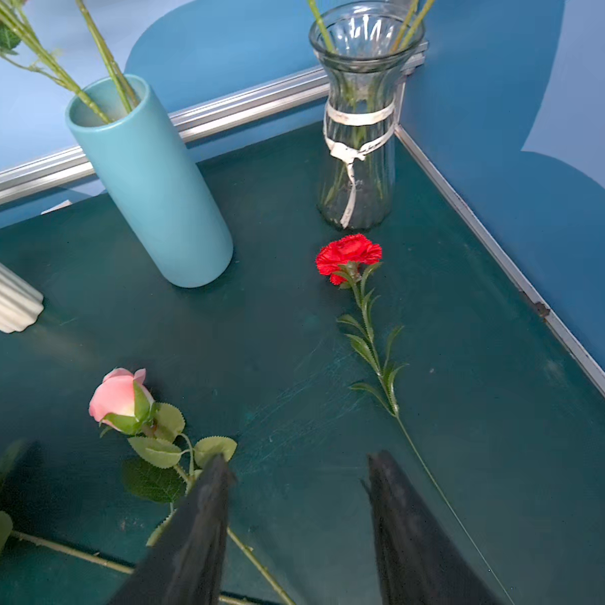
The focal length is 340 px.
To point right at the thin stem at (328, 41), the image-frame shift for the gripper is up.
In this image, the depth of the thin stem at (328, 41) is roughly 29 cm.
Aligning the TCP with the red carnation at (355, 248) requires a shift to the right.
The lateral shift required before the jaws line up with the thin stem at (328, 41) is 3 cm right.
